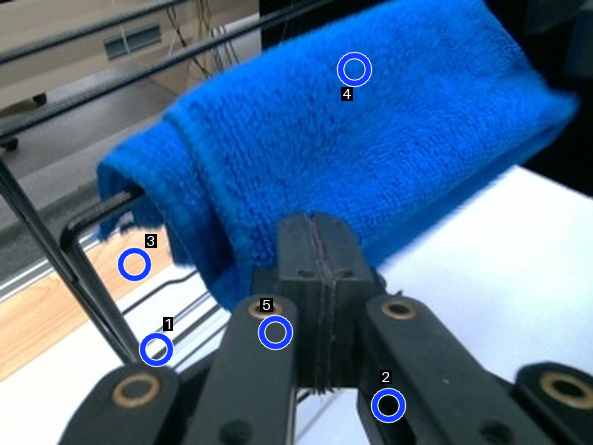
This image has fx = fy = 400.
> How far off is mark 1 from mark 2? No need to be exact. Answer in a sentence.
The 3D distance between mark 2 and mark 1 comes to 31 cm.
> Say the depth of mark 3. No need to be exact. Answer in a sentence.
From where the picture was taken, mark 3 is about 42 cm away.
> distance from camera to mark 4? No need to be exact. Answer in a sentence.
Mark 4 is at a depth of 14 cm.
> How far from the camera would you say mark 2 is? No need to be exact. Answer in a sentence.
Mark 2 is at a depth of 7 cm.
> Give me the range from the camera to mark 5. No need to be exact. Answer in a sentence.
Mark 5 appears at a camera distance of 6 cm.
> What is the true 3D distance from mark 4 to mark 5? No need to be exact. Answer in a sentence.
A string stretched from mark 4 to mark 5 would measure 11 cm.
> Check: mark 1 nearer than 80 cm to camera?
Yes.
